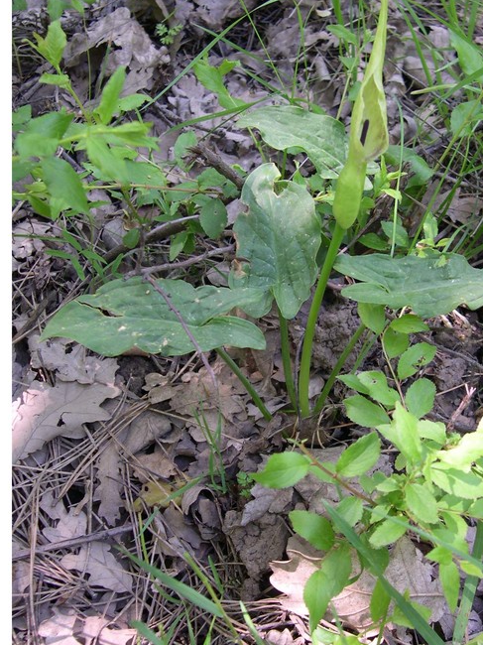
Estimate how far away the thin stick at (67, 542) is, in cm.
67.4
